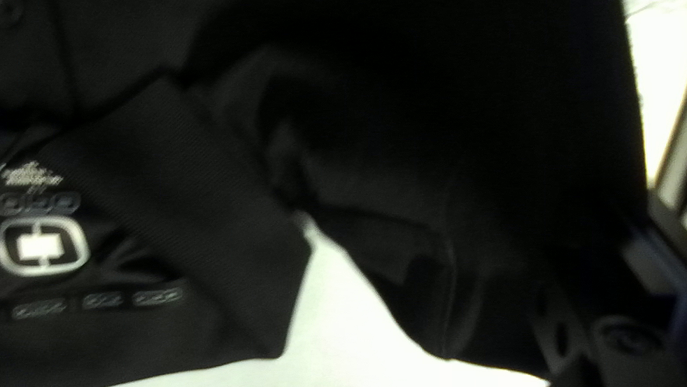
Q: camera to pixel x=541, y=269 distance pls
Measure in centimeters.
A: It's roughly 14.4 cm from the lens.
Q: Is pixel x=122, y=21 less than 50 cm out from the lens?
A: yes
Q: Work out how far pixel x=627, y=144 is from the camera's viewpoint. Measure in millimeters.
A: 151 mm, roughly.
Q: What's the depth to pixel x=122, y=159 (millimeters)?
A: 274 mm, roughly.
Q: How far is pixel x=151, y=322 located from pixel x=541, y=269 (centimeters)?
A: roughly 20.2 cm
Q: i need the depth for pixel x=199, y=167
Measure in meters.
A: That's 0.276 m.
